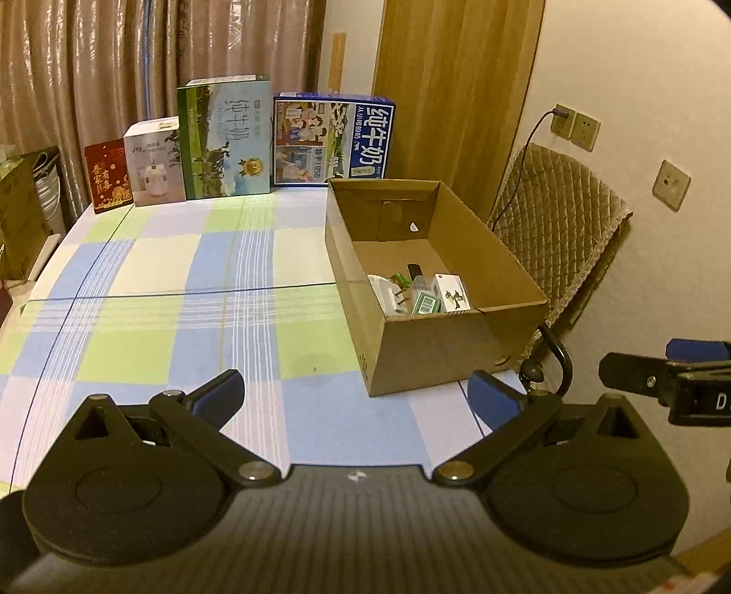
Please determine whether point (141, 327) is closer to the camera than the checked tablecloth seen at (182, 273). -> Yes.
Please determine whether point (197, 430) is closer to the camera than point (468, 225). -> Yes.
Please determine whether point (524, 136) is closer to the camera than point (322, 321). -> No.
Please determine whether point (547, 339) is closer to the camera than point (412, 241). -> Yes.
